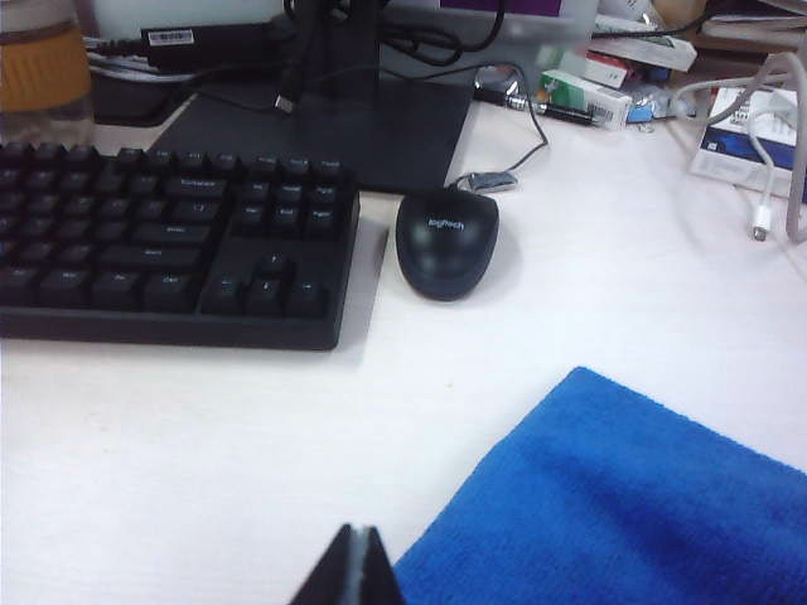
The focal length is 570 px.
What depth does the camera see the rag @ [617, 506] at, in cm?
19.9
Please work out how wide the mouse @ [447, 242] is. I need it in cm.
5.7
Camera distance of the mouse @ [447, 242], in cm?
31.8
